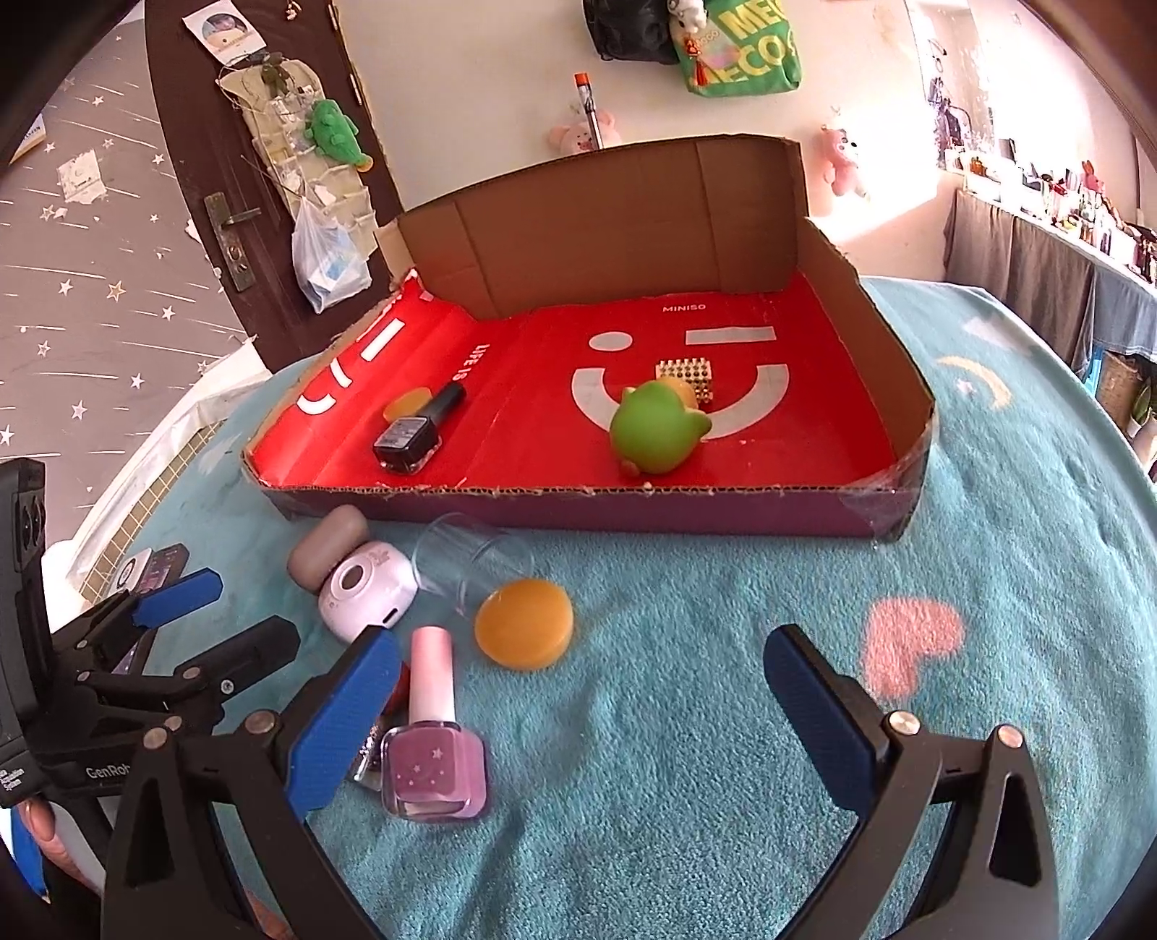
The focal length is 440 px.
<question>If I poke the left side of the green toy, as seen in the image, does it move closer to the pink nail polish bottle at x=432, y=738?
A: no B: yes</question>
<answer>A</answer>
<question>Poking the green toy so it drifts toward the pink nail polish bottle at x=432, y=738: left or right side, as the camera sees it?
A: right B: left</question>
<answer>A</answer>
<question>If the dark nail polish bottle at x=416, y=429 were moved to exactly where the pink nail polish bottle at x=432, y=738 is, would it look smaller in the photo?
A: yes B: no</question>
<answer>B</answer>
